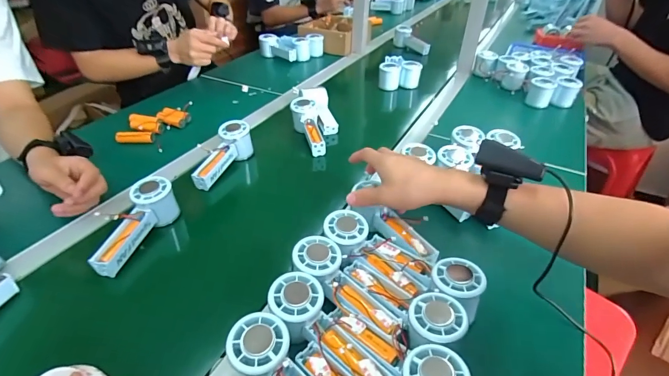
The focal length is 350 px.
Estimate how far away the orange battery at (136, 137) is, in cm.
72.9
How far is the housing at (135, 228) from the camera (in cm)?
51.2
